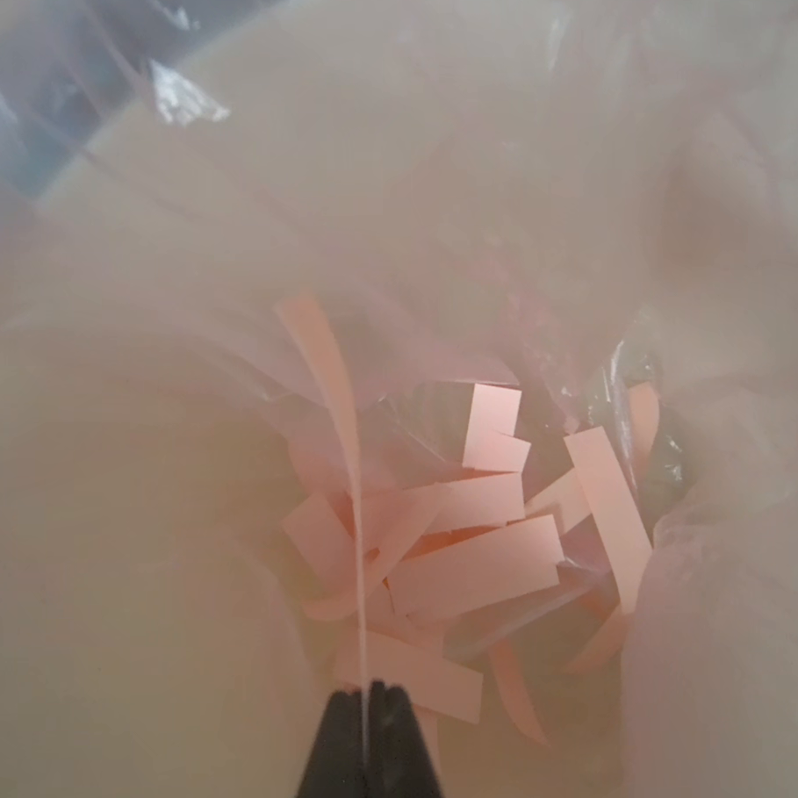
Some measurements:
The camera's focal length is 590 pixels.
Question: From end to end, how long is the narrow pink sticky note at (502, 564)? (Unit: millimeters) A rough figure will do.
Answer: 75 mm

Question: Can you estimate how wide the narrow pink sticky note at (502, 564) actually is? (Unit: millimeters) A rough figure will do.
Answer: 28 mm

